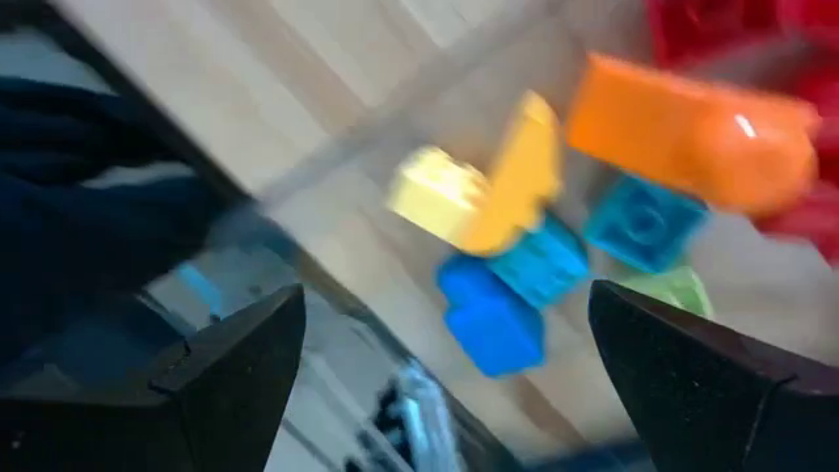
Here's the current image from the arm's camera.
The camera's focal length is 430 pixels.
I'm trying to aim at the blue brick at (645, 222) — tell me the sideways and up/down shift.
7.3 cm right and 0.5 cm up

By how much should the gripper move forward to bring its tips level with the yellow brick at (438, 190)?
7.4 cm

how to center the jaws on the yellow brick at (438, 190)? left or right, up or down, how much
0.3 cm left and 1.1 cm up

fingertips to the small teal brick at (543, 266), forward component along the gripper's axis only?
7.0 cm

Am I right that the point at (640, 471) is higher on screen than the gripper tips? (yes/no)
no

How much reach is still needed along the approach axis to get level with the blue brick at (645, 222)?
5.4 cm

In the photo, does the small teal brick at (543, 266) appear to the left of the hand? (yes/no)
no

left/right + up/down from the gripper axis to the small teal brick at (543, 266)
4.2 cm right and 2.1 cm down

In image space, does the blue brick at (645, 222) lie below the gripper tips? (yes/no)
no

